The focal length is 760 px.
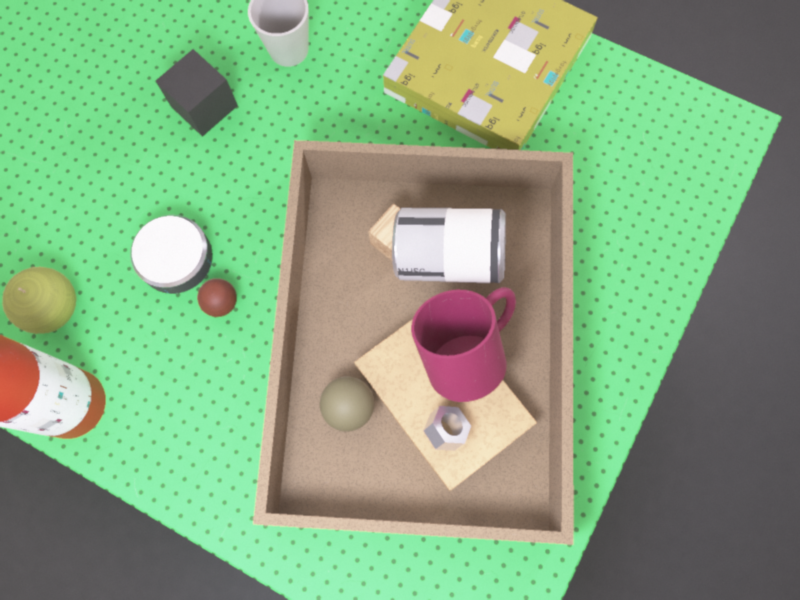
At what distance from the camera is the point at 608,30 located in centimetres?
165.0

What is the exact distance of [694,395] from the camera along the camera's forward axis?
1.432 m

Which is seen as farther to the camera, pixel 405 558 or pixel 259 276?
pixel 259 276

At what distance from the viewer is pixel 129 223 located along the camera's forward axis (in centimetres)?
87.7

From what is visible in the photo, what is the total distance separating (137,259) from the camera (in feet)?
2.715

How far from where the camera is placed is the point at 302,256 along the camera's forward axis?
2.780 feet

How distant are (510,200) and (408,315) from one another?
180mm

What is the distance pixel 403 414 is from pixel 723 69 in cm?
124.6

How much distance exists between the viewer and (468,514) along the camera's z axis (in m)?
0.779

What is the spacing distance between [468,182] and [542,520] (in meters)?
0.380

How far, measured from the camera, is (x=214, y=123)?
0.904 meters

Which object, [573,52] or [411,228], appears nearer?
[411,228]

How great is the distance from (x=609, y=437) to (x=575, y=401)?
0.051m

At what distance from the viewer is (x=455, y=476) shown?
2.502 ft

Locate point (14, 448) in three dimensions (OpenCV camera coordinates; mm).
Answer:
(-731, 281, 1432)

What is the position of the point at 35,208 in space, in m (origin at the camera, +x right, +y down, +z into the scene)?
(-0.427, -0.107, 0.884)

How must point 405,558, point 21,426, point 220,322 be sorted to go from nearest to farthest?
point 21,426 < point 405,558 < point 220,322
